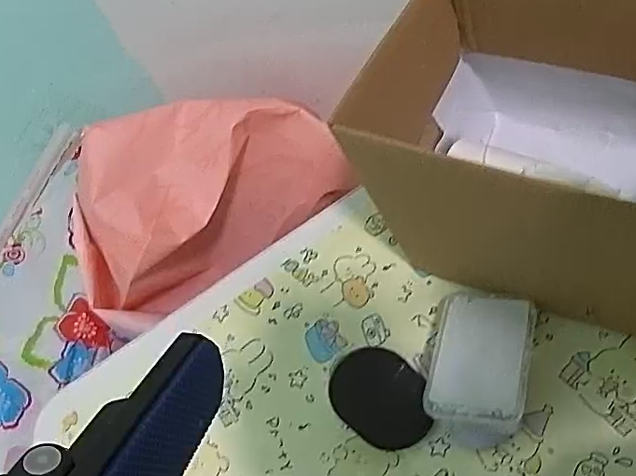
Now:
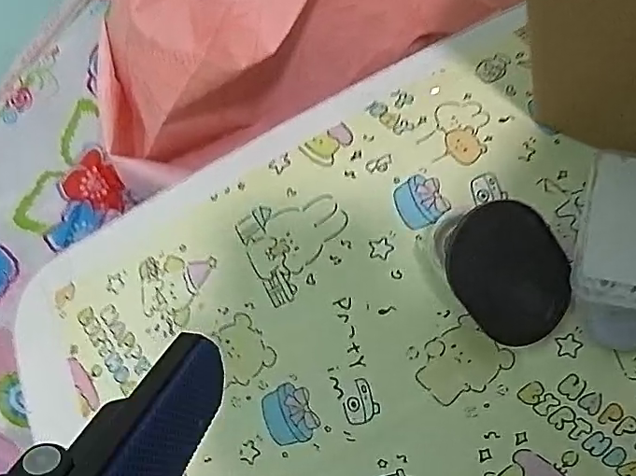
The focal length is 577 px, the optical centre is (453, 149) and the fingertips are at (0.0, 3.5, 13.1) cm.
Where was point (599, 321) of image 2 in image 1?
[458, 429]
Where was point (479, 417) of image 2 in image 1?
out of view
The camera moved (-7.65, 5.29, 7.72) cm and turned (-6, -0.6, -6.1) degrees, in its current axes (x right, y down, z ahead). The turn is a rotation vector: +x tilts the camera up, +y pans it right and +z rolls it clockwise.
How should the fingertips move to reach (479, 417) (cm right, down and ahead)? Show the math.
Same point in image 1: out of view, so can't triangulate
Estimated depth ≈ 24.5 cm
Right of the camera ≈ 1.2 cm
Down from the camera ≈ 12.4 cm
From the fingertips = (right, down, depth) - fingertips = (1.2, 12.4, 24.5) - (0.0, 3.5, 13.1) = (1.2, 8.9, 11.4) cm
Between the fingers? no
